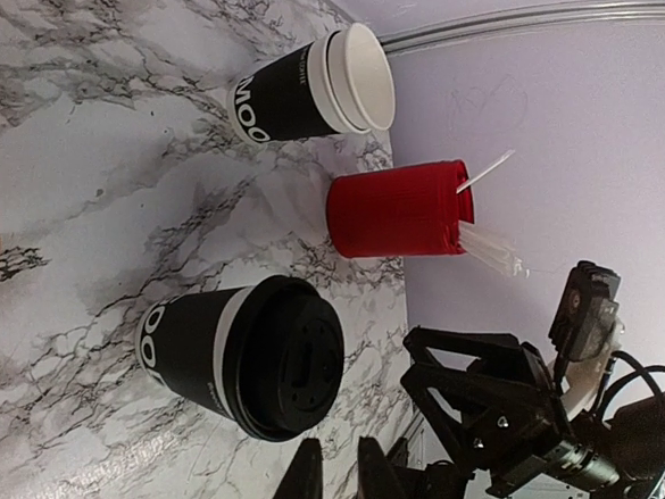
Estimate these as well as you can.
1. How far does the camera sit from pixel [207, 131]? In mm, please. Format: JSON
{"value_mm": 293}
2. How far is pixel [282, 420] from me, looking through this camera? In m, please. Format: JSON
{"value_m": 0.168}
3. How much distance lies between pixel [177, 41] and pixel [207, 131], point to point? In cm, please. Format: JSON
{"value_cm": 8.1}
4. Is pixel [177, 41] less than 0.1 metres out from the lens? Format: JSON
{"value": false}
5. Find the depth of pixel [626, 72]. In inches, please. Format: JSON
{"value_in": 19.0}
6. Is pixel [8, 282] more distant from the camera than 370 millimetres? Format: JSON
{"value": false}
